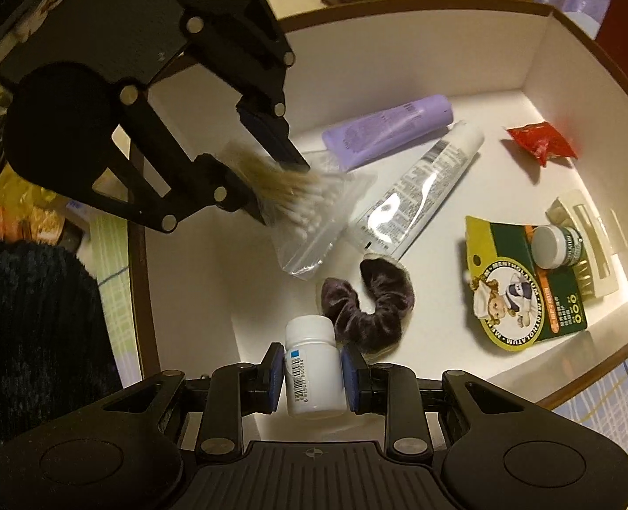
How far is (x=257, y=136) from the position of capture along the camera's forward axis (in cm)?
15.9

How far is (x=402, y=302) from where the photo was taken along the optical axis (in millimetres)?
183

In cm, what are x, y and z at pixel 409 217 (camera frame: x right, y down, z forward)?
(6.7, -2.7, 22.5)

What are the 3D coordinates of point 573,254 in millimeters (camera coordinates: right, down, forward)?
(184, -3, 180)

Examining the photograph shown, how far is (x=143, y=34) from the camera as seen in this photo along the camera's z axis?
0.088 meters

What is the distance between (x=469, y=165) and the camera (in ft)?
0.803

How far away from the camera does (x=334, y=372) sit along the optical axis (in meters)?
0.123

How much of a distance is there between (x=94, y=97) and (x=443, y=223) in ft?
0.747

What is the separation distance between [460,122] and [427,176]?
0.209 ft

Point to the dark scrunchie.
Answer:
[369,302]

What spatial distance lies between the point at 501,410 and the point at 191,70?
237 mm

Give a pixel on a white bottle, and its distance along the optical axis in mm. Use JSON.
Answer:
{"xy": [314, 364], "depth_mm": 124}

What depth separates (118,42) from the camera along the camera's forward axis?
82 millimetres

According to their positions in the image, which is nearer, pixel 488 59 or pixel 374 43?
pixel 374 43

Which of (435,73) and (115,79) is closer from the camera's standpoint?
(115,79)

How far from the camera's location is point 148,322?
122mm

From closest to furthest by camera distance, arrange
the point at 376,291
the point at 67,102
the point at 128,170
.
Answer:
1. the point at 67,102
2. the point at 128,170
3. the point at 376,291

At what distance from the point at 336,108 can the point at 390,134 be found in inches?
2.00

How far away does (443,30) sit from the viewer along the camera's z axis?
194 millimetres
